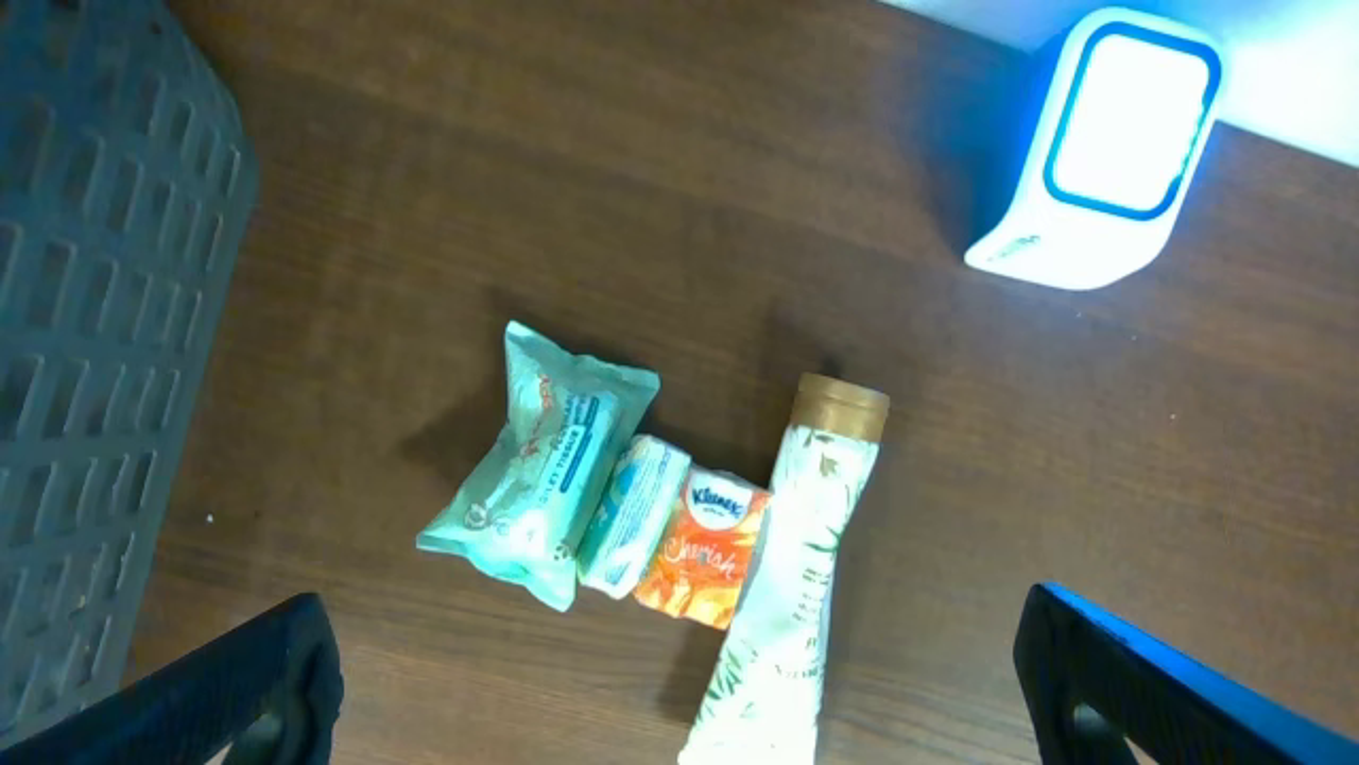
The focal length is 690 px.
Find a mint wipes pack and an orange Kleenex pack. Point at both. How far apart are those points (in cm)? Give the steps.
Mint wipes pack: at (512, 523), depth ~ 32.0 cm
Orange Kleenex pack: at (701, 564), depth ~ 34.7 cm
Difference across the image ~ 9.2 cm
Depth difference = 34.7 - 32.0 = 2.7 cm
Total distance = sqrt(difference across the image**2 + depth difference**2) = sqrt(9.2**2 + 2.7**2) = 9.6 cm
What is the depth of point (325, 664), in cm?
9.4
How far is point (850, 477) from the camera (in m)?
0.340
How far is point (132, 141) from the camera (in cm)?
24.0
